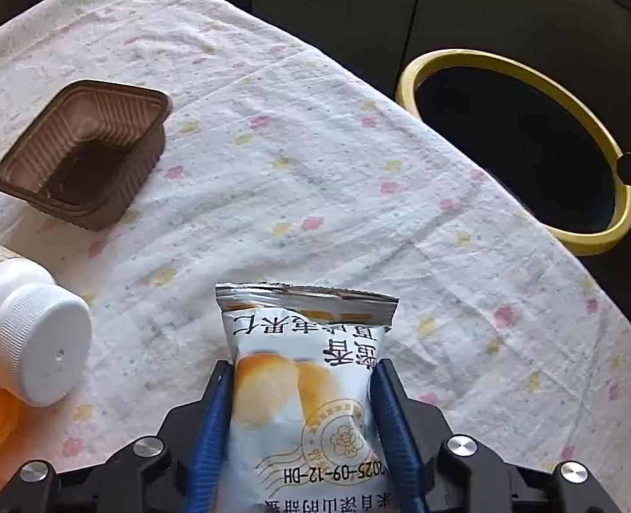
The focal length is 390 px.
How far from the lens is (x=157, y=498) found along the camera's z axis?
0.201ft

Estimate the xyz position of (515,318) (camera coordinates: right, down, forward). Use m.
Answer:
(0.085, 0.025, 0.149)

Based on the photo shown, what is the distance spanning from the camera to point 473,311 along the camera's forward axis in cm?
14.9

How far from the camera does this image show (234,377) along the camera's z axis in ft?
0.350

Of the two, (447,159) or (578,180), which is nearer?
(447,159)

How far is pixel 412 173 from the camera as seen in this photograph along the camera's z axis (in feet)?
0.595

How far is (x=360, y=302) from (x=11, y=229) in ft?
0.547

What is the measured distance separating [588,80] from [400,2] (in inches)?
14.21

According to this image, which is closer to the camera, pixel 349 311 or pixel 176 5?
pixel 349 311

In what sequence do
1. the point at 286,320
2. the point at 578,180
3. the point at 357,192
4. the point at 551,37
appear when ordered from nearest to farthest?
the point at 286,320
the point at 357,192
the point at 578,180
the point at 551,37

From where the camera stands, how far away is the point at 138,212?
15.8 centimetres

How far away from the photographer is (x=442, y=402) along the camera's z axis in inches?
5.10

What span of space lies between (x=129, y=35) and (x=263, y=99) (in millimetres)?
141

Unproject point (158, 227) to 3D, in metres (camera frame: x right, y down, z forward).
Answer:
(-0.065, -0.013, 0.155)

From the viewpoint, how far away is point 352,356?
110 mm

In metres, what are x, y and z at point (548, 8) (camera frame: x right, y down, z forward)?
(0.371, -0.396, 0.445)

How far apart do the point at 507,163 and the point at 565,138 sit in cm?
8.4

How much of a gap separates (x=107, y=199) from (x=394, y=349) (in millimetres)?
122

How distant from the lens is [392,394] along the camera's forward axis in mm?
98

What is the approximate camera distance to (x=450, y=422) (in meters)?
0.126

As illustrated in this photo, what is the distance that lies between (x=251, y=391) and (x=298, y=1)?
863mm

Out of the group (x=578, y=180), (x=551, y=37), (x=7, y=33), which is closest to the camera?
(x=7, y=33)

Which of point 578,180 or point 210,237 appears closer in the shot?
point 210,237
